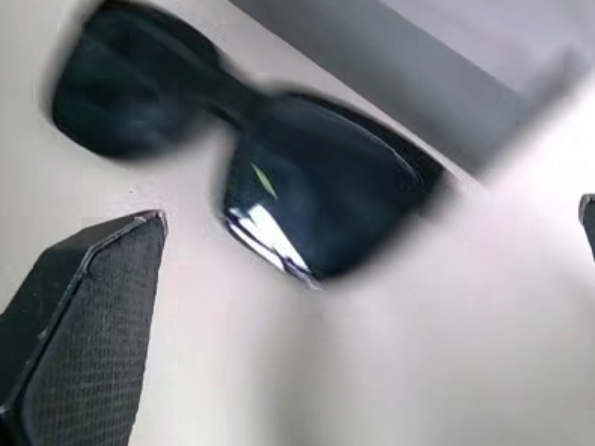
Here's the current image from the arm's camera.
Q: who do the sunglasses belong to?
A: i can't tell who owns them from a photo.
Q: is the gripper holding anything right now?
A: no, its fingers look open and nothing is held between them.
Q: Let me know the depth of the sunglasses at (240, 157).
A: Roughly 18.8 cm from the viewpoint.
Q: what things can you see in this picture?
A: there's a pair of dark sunglasses on a pale surface, a grey strip at the top right, and parts of a black gripper at the edges.
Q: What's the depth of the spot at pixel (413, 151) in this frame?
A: The depth is 18.7 cm.
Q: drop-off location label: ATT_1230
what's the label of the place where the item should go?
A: it should go to ATT_1230.
